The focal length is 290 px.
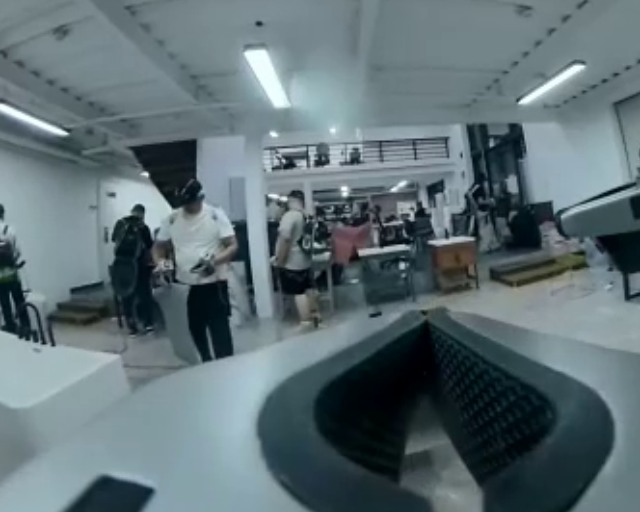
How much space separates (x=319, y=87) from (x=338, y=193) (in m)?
2.28

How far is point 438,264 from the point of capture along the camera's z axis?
157.44 inches

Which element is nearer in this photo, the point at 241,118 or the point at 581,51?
the point at 581,51

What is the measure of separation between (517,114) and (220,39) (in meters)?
4.38

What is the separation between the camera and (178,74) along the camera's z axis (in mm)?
2638

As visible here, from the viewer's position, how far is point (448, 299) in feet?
12.47

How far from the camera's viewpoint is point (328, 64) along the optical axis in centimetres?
263.5

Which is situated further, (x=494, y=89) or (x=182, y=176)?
(x=182, y=176)

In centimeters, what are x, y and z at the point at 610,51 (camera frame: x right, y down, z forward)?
(317.7, -217.6, 159.8)

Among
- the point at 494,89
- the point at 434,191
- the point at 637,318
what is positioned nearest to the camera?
the point at 637,318

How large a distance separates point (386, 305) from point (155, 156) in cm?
458.5

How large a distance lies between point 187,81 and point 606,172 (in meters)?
5.83

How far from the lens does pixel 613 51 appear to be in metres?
1.57

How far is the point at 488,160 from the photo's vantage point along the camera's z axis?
4.25 metres

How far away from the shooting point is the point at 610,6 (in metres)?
0.88

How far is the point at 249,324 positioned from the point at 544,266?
4.24 m

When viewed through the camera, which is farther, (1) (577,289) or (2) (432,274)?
(2) (432,274)

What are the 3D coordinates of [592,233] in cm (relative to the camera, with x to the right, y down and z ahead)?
(21.5, -0.3, 17.0)

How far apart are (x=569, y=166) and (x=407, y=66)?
3.50 metres

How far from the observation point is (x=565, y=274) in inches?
131.38

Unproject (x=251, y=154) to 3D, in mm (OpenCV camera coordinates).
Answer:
(-1043, -1406, 4183)

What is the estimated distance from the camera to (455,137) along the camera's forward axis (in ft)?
14.42

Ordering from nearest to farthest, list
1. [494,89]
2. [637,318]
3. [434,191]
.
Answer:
[637,318] → [494,89] → [434,191]
